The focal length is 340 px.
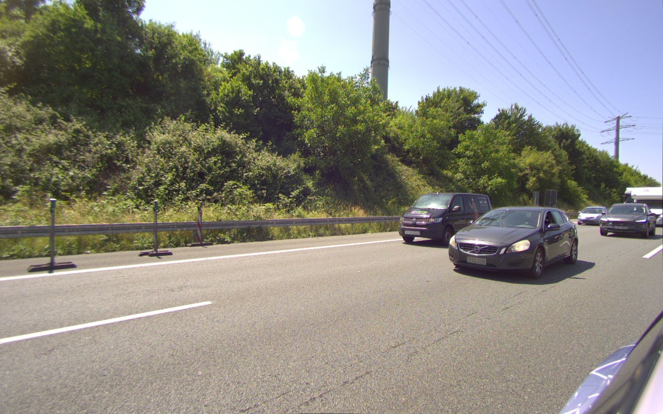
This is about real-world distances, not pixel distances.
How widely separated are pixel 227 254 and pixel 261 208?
5.09 metres

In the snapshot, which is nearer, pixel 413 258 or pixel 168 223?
pixel 413 258

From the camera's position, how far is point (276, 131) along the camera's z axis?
84.3 feet

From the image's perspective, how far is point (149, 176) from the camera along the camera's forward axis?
14.6 meters

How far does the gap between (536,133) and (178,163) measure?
2112 inches

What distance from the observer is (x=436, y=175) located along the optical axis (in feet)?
111

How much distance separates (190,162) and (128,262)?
8.73m

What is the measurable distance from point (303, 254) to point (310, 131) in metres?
12.4

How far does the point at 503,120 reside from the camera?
177 feet

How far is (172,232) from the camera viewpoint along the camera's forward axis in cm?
1195

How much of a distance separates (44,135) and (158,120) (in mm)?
6234

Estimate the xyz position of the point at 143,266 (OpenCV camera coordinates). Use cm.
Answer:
(-416, 139, 777)

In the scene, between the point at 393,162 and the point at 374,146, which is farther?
the point at 393,162

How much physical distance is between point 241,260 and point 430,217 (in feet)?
22.7

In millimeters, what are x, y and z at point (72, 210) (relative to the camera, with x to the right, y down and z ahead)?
(-8748, 239, 11769)

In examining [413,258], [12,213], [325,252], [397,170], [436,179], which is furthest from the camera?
[436,179]

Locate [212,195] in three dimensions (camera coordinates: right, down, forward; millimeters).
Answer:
(-5202, -348, 15638)

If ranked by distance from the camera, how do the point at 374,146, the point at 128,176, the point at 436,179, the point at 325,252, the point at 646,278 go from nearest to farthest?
1. the point at 646,278
2. the point at 325,252
3. the point at 128,176
4. the point at 374,146
5. the point at 436,179

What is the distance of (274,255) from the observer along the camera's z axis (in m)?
9.78

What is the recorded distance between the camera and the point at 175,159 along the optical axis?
15951mm

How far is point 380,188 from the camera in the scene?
2615cm

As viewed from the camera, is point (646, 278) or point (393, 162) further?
point (393, 162)

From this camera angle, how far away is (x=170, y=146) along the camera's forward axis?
1644 cm
